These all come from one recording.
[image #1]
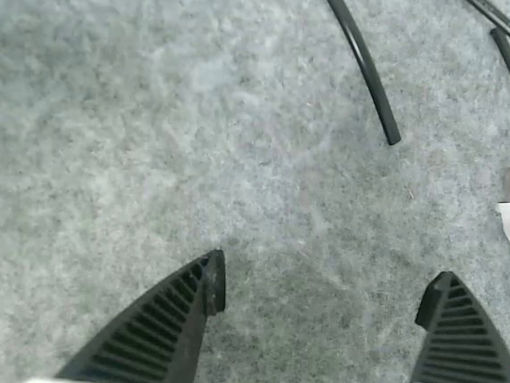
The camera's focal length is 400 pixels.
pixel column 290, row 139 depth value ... 158 millimetres.
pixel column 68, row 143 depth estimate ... 136 millimetres.
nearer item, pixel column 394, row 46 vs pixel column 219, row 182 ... Pixel column 219, row 182.
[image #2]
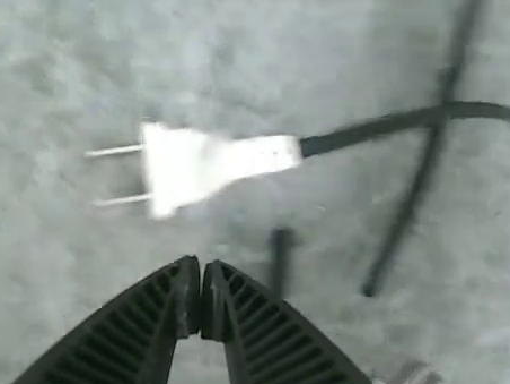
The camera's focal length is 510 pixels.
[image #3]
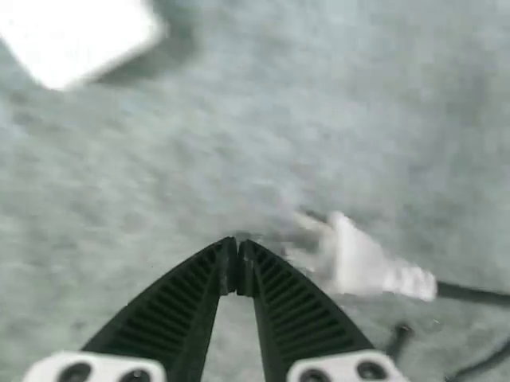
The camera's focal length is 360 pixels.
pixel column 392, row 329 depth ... 144 millimetres.
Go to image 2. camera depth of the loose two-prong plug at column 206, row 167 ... 142 millimetres.
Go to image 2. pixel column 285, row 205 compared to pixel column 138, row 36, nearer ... Pixel column 138, row 36.
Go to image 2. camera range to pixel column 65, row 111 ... 128 millimetres.
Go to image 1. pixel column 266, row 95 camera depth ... 158 millimetres.
